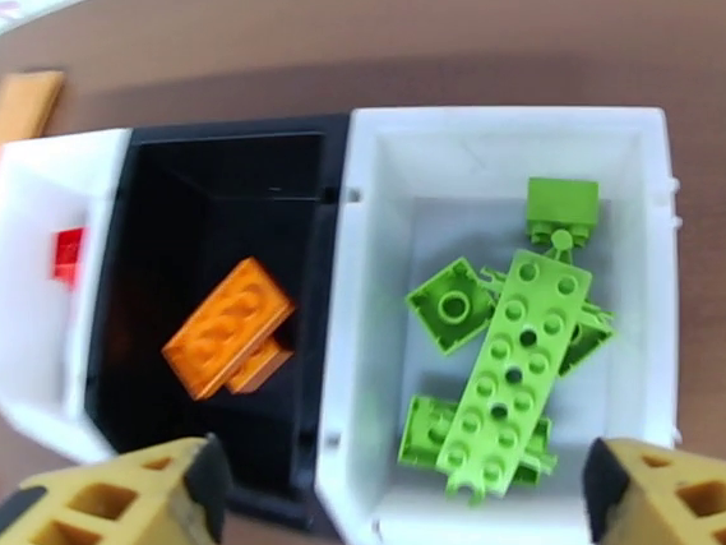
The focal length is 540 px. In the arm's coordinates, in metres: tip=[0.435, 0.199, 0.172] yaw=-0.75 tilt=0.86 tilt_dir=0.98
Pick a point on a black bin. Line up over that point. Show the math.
Black bin: at (221, 181)
Where the gripper would land: (480, 434)
Error right in the image ≈ -0.132 m
Error up in the image ≈ 0.122 m
Image right, in the arm's axes = (cos(yaw), sin(yaw)) = (cos(-0.75), sin(-0.75)) = (0.732, -0.682)
Image up, in the arm's axes = (-sin(yaw), cos(yaw)) = (0.682, 0.732)
Move = error right × image right + error up × image up = -0.132 × (0.732, -0.682) + 0.122 × (0.682, 0.732) = (-0.013, 0.179) m
New position = tip + move = (0.435, 0.199) + (-0.013, 0.179) = (0.422, 0.378) m
Length of the move = √((-0.013)² + 0.179²) = 0.179 m
Already lined up (within 0.02 m)? 0.179 ≥ 0.02, so no
